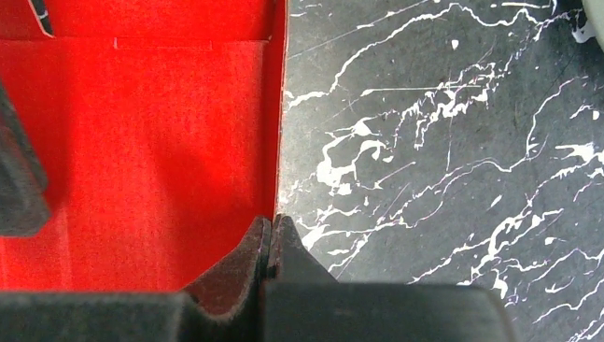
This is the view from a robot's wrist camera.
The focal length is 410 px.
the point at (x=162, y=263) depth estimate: 0.169m.
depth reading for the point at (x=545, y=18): 0.249m.
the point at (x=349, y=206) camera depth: 0.225m.
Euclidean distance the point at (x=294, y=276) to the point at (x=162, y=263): 0.102m.
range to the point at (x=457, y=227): 0.253m.
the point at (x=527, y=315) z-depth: 0.287m.
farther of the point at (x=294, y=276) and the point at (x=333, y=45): The point at (x=333, y=45).
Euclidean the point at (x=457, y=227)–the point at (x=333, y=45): 0.136m.
